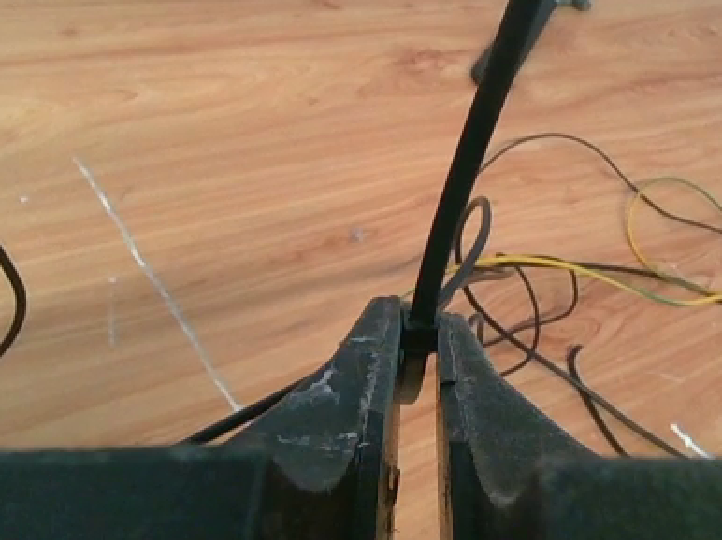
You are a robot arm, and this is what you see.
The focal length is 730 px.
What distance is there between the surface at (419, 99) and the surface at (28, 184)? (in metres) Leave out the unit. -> 0.205
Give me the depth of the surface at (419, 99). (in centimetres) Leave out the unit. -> 40.7
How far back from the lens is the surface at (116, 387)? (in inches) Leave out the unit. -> 10.4
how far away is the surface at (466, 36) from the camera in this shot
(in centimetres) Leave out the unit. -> 45.8
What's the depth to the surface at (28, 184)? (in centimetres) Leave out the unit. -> 31.0
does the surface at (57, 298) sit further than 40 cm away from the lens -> No
